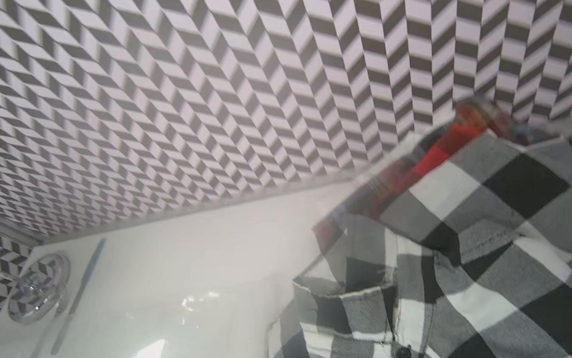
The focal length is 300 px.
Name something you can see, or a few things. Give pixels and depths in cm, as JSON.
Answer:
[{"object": "black-and-white checked shirt", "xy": [483, 290], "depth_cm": 22.5}]

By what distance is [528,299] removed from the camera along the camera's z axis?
0.693ft

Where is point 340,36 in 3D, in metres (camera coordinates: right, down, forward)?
(0.058, -0.143, 0.350)

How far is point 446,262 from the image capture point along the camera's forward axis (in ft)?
0.81

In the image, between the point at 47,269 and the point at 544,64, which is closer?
the point at 544,64

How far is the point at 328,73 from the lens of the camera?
1.256 ft

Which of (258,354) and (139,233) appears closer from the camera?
(258,354)

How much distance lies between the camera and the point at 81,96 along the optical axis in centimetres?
39.8

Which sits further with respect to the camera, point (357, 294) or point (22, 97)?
point (22, 97)

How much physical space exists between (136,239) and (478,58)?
0.61 metres

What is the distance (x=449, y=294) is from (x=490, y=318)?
1.18 inches

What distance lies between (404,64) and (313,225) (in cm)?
22.6

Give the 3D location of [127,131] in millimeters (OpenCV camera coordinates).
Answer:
(-239, -65, 442)

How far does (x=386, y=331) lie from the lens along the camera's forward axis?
265 millimetres

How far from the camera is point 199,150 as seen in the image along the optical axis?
47.3 centimetres

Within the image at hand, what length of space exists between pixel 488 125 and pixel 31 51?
0.56m

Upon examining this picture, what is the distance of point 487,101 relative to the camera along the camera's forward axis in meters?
0.41

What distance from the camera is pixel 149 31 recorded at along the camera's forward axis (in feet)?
1.11
